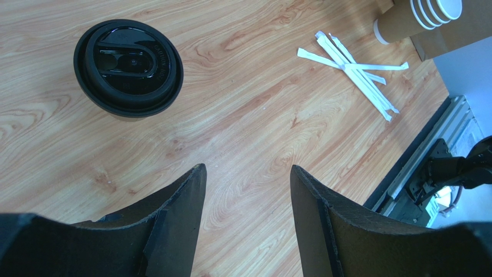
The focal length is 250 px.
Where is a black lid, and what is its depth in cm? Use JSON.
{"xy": [127, 60], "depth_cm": 21.0}
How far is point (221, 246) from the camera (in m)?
0.329
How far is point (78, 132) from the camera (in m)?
0.273
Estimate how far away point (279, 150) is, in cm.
39.3
